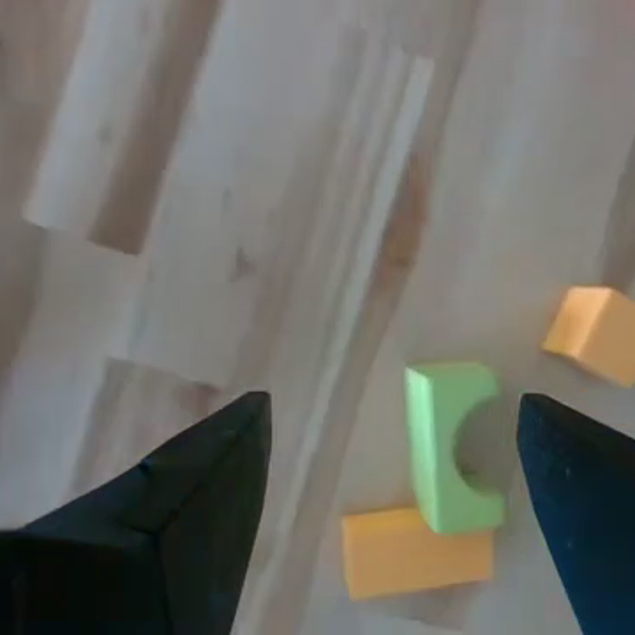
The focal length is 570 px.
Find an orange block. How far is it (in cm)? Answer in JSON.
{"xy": [418, 551], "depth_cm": 23.2}
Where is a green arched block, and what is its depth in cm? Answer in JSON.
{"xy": [434, 448], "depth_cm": 21.0}
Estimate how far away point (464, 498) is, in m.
0.213
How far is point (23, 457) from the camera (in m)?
0.210
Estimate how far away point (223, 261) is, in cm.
21.9
